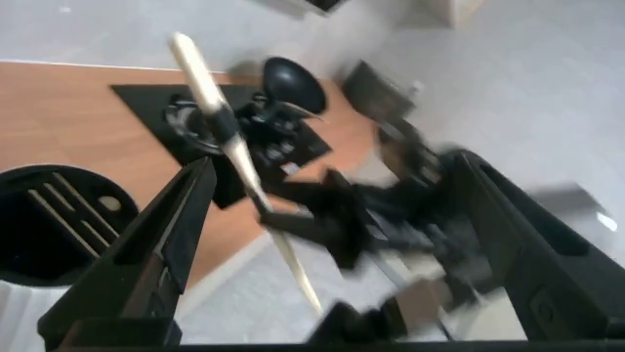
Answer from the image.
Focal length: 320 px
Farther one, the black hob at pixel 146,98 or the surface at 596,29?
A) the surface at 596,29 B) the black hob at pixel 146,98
A
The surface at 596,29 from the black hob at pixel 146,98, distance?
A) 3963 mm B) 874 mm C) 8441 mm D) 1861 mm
D
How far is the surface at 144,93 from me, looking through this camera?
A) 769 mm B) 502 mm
A
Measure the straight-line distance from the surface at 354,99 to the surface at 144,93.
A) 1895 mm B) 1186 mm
B
